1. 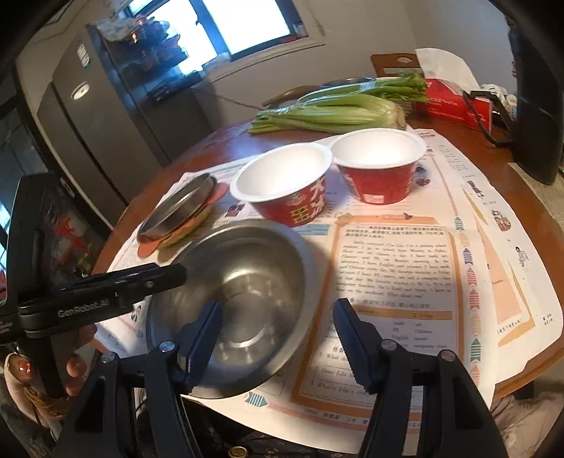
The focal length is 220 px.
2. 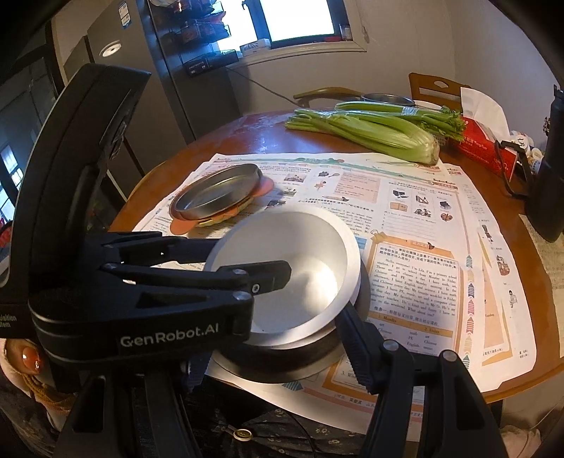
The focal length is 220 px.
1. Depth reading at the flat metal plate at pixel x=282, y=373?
4.9 in
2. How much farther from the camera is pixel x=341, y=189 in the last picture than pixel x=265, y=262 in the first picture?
4.5 in
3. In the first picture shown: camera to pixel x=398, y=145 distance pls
7.9 in
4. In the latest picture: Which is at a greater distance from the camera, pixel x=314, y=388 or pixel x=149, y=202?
pixel x=149, y=202
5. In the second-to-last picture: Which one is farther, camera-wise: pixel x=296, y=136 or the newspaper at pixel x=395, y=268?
pixel x=296, y=136
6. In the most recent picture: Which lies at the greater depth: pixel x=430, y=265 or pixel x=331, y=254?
pixel x=430, y=265
